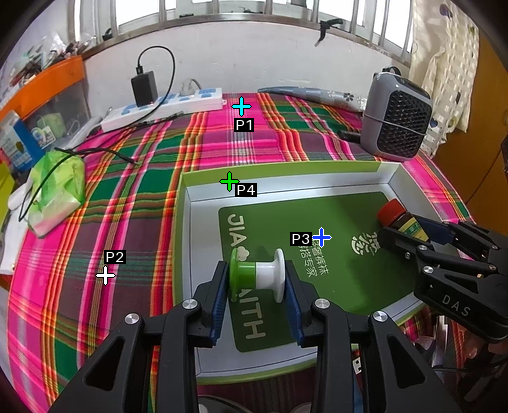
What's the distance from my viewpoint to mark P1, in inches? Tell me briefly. Mark P1 sits 12.9 in from the camera.
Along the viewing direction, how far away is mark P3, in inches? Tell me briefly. Mark P3 lies at roughly 6.0 in from the camera.
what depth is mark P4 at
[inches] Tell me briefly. Mark P4 lies at roughly 6.4 in from the camera.
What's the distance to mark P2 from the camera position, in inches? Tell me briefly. The distance between the lens and mark P2 is 4.9 in.
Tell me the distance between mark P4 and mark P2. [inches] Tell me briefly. As the crow flies, mark P4 to mark P2 is 5.4 in.
